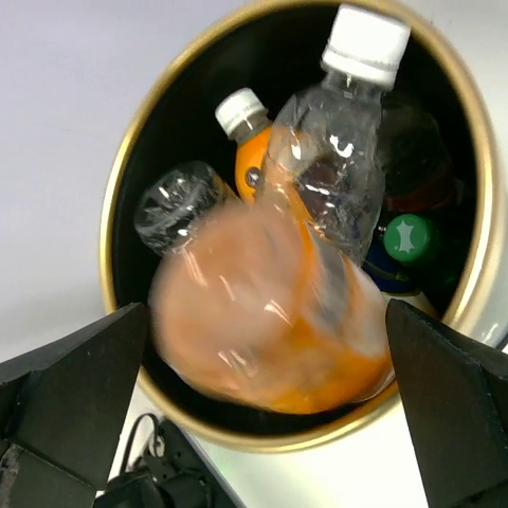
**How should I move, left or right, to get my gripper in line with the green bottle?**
Right.

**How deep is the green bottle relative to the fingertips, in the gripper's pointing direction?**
0.084 meters.

